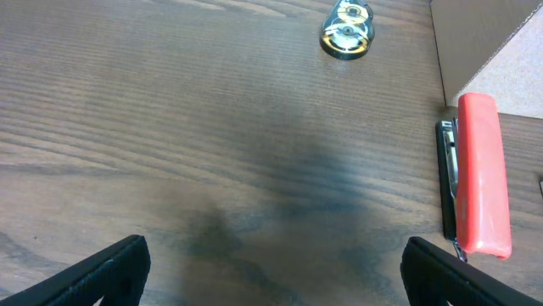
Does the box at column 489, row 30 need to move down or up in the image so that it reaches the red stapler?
Down.
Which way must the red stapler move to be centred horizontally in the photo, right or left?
Left.
